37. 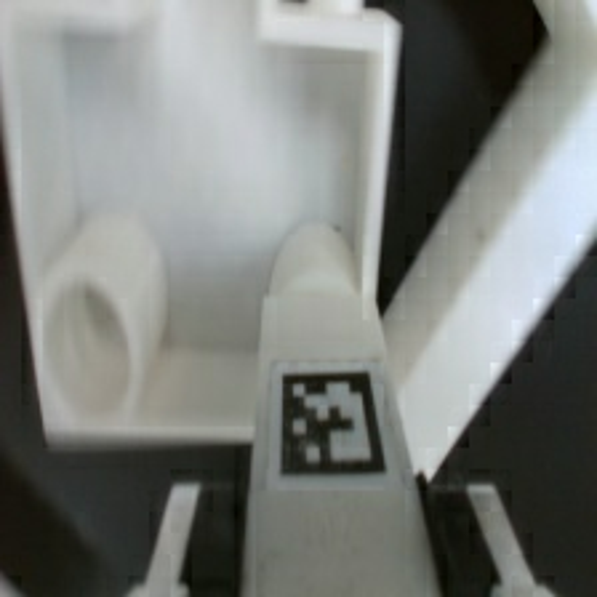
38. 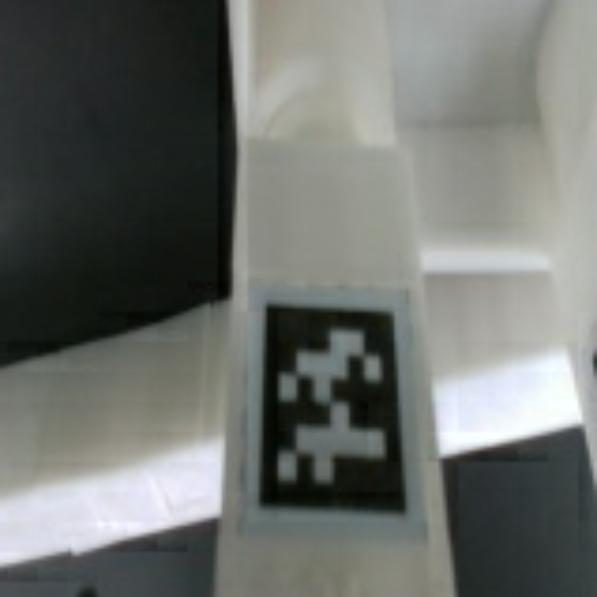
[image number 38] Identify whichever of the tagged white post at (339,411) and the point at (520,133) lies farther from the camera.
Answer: the point at (520,133)
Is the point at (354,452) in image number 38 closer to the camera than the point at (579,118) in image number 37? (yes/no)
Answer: yes
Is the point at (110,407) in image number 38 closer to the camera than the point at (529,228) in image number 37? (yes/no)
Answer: no
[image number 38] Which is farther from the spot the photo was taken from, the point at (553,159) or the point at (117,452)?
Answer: the point at (117,452)
